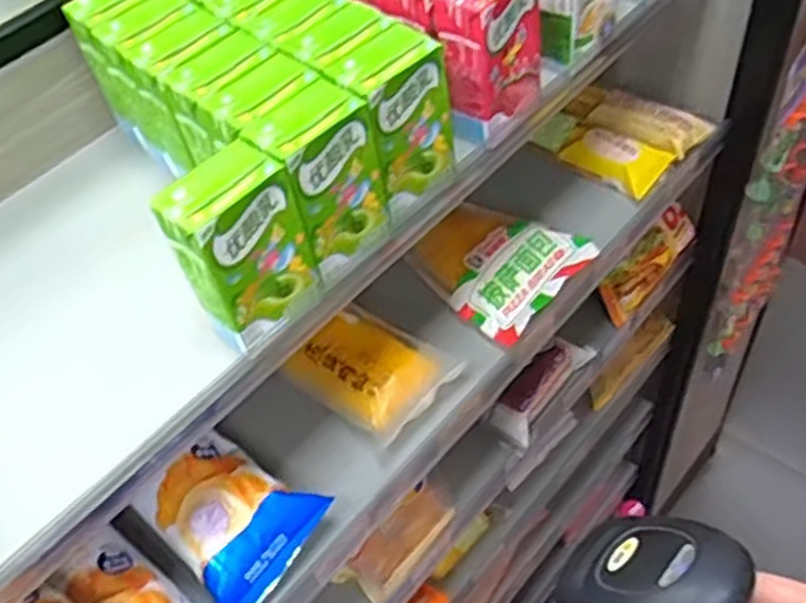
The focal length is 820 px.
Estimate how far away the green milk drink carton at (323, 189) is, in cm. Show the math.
Endpoints: (287, 98), (369, 239)
Physical size ≈ 10.1 cm
Size in the image = √((369 - 287)² + (239 - 98)²) = 163 px
Depth = focal length · physical size / size in the image = 820 · 10.1 / 163 = 50.8 cm
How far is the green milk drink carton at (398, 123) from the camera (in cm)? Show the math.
Endpoints: (370, 34), (439, 177)
Physical size ≈ 10.2 cm
Size in the image = √((439 - 370)² + (177 - 34)²) = 159 px
Depth = focal length · physical size / size in the image = 820 · 10.2 / 159 = 52.6 cm
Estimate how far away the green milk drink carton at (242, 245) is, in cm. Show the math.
Endpoints: (185, 173), (282, 319)
Physical size ≈ 10.1 cm
Size in the image = √((282 - 185)² + (319 - 173)²) = 175 px
Depth = focal length · physical size / size in the image = 820 · 10.1 / 175 = 47.3 cm
